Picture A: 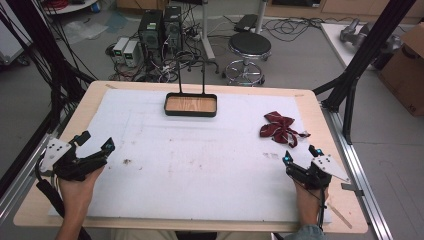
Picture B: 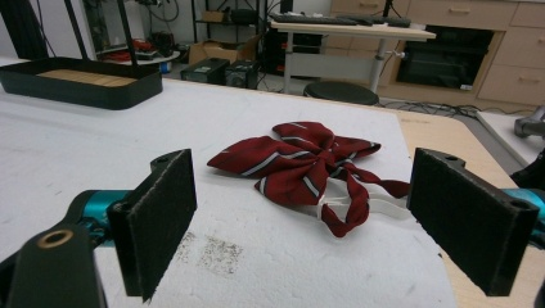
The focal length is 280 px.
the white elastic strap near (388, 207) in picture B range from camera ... 0.203 m
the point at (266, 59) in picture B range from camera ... 2.913 m
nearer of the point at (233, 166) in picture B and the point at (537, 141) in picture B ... The point at (233, 166) in picture B
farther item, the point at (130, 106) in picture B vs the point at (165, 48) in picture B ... The point at (165, 48) in picture B
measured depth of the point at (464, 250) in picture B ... 0.075 m
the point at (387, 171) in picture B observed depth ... 0.257 m
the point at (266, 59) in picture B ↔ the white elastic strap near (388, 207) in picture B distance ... 2.900 m
